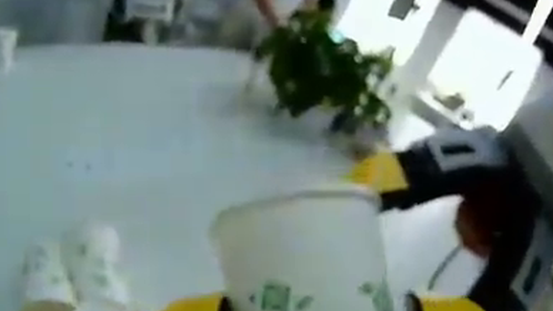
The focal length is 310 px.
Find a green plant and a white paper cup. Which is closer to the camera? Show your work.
Green plant: at (314, 69), depth ≈ 66.7 cm
White paper cup: at (301, 254), depth ≈ 9.0 cm
Compare the depths: 9.0 < 66.7
Answer: white paper cup
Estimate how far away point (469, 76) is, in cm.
459.3
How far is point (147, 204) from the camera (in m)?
0.382
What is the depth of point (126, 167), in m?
0.415
